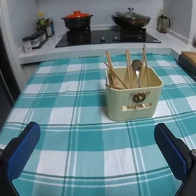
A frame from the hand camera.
Comparing the cream holder at pixel (134,94) with the table at pixel (62,115), the nearer to the camera is the cream holder.
From the viewpoint of this photo, the spoon at pixel (136,71) is forty-four centimetres away.
From where the picture was taken, pixel (80,127) is about forty-one centimetres away.
Looking through the camera, pixel (62,190) is about twenty-six centimetres away.
Of pixel (186,94) and pixel (11,101), the shallower in depth is pixel (186,94).
